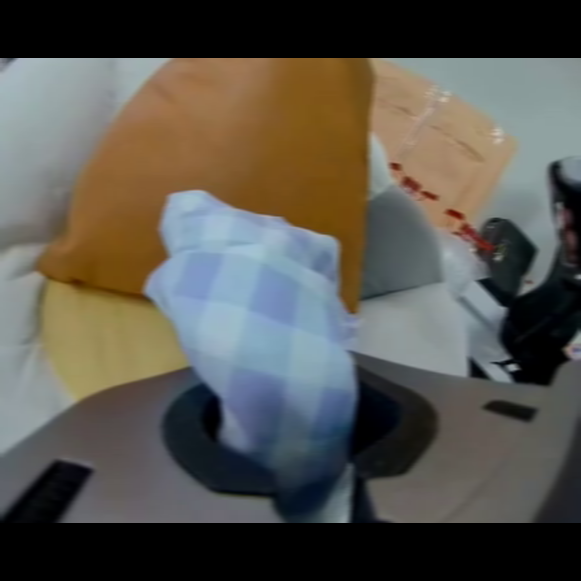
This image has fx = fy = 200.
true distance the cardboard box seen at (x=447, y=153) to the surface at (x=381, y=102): 36.0cm
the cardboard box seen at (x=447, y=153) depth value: 54.0cm
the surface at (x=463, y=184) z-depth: 55.9cm
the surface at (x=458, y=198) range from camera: 59.0cm
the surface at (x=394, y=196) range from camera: 38.4cm
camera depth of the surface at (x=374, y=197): 38.5cm
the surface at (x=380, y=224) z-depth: 37.3cm
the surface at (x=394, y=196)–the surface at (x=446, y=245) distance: 28.3cm
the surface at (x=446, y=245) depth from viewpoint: 50.1cm
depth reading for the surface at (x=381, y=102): 56.1cm
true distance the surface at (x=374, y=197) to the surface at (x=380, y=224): 7.1cm
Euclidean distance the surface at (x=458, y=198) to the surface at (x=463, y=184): 6.5cm
